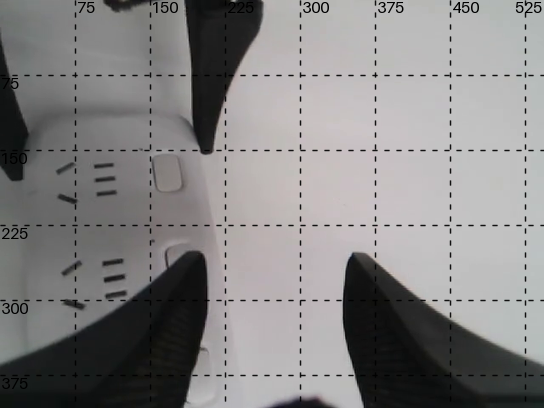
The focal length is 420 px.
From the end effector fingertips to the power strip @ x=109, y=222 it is 3 inches.
